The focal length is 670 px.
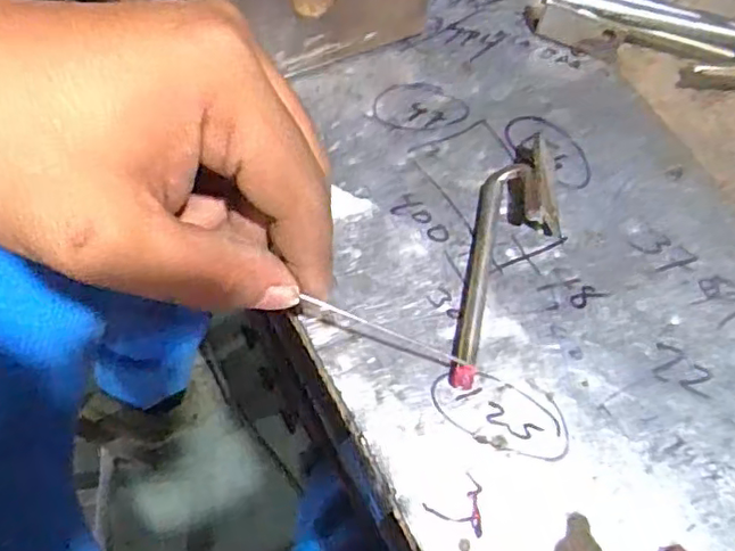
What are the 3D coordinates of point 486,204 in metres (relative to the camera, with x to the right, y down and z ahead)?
(0.051, -0.031, 0.289)

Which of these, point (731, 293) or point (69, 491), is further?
point (69, 491)

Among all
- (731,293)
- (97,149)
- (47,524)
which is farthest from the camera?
(47,524)

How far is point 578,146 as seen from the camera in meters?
0.309

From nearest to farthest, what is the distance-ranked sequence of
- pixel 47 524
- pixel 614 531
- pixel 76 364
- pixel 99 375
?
pixel 614 531 < pixel 47 524 < pixel 76 364 < pixel 99 375

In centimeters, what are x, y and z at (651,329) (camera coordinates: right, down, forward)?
(11.5, 2.2, 27.1)

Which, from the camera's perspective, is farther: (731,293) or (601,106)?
(601,106)

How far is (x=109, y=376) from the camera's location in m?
0.782

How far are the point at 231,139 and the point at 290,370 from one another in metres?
0.872

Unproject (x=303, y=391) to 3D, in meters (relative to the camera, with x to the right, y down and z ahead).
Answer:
(-0.097, 0.174, 1.011)

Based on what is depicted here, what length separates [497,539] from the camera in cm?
23.7

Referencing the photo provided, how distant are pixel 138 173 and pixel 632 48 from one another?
0.854ft

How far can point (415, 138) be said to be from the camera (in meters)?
0.310

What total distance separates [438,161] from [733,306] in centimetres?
13.7

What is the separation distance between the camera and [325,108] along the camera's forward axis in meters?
0.316

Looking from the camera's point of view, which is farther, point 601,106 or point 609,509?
point 601,106

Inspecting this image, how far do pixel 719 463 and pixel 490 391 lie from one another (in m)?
0.087

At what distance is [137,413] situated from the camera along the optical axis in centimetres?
82.1

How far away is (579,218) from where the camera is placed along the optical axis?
0.292m

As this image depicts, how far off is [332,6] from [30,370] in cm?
26.4

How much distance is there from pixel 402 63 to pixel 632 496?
8.54 inches

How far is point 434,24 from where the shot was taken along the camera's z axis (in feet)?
1.110

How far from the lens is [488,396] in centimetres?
25.8
